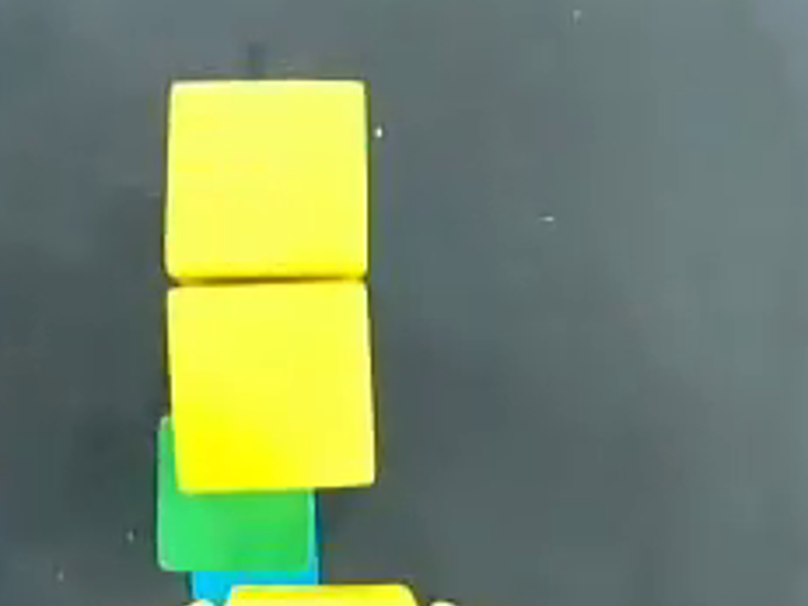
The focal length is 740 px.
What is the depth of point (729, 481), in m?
0.204
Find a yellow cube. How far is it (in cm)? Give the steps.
Pixel: (267, 152)
Edges: (169, 182), (365, 182)
Size in the image = 365 - 169 = 196 px
Actual size ≈ 3.0 cm
Distance from the camera = focal length × actual size / size in the image = 740 × 3.0 / 196 = 11.3 cm
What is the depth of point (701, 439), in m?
0.204
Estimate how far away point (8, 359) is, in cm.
19.3
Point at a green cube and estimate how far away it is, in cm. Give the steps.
Pixel: (204, 530)
Edges: (159, 495), (313, 495)
Size in the image = 313 - 159 = 154 px
Actual size ≈ 2.9 cm
Distance from the camera = focal length × actual size / size in the image = 740 × 2.9 / 154 = 13.9 cm
